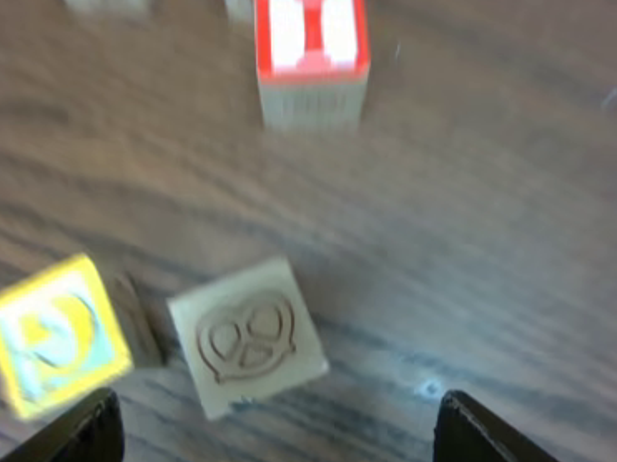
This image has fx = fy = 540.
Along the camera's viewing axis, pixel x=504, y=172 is 16.5 cm out.
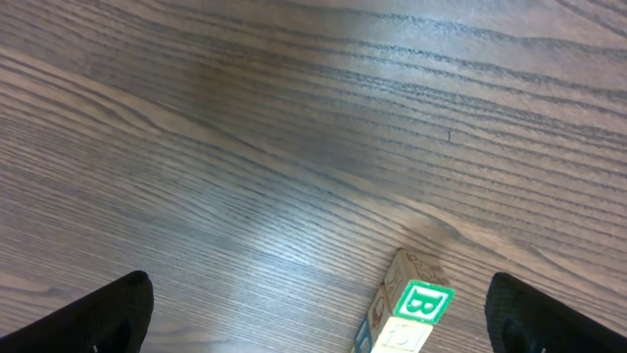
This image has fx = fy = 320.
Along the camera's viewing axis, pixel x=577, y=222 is 20.0 cm out.
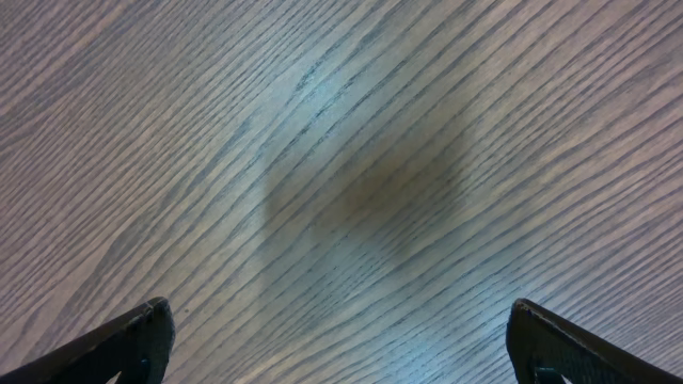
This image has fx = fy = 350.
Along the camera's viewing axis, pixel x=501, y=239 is 20.1 cm out.
